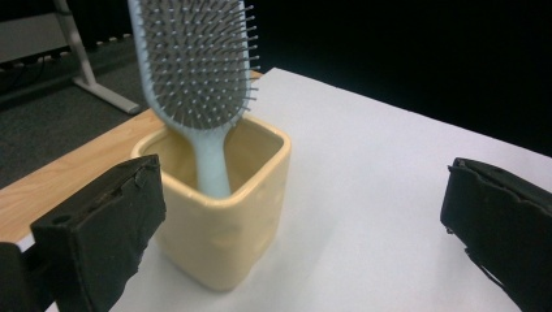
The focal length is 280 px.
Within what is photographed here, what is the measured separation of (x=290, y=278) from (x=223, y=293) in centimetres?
5.6

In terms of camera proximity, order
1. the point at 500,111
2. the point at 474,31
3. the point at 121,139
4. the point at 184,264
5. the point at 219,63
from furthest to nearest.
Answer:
the point at 500,111 > the point at 474,31 > the point at 121,139 > the point at 184,264 > the point at 219,63

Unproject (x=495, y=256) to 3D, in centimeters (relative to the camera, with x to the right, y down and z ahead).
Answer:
(5.5, 2.5, 6.9)

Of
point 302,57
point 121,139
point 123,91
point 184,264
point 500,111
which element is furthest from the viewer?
point 123,91

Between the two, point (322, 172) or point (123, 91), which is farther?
point (123, 91)

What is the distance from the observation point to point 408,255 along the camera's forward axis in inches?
10.30

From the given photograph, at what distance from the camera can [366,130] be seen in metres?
0.411

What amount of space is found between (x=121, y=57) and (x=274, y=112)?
1.845m

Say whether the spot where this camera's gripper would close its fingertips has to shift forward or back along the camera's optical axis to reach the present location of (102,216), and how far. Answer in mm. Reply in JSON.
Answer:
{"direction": "back", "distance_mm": 50}

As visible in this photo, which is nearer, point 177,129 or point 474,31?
point 177,129

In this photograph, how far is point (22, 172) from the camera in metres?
1.096

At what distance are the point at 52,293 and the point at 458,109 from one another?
2.085ft

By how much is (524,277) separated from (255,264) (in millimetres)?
204

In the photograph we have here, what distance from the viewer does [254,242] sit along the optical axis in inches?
7.79

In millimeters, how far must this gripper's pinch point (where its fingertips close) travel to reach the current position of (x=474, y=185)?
57

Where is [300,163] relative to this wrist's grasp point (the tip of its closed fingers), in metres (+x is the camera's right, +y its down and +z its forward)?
(0.020, 0.002, 0.231)

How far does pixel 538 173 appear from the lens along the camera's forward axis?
1.230 ft

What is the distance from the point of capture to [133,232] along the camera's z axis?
7.5 centimetres

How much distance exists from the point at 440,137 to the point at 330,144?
17.8cm

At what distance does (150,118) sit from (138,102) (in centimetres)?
123.2

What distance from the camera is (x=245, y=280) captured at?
0.230 meters

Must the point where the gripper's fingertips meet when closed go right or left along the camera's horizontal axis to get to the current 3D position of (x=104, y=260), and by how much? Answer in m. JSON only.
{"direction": "left", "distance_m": 0.049}

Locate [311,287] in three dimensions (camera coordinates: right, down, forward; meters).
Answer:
(0.030, 0.109, 0.231)

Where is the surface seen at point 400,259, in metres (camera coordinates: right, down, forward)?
(0.116, 0.096, 0.258)

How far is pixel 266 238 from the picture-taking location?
0.223 metres

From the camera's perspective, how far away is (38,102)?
1423mm

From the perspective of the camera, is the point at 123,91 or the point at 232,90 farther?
the point at 123,91
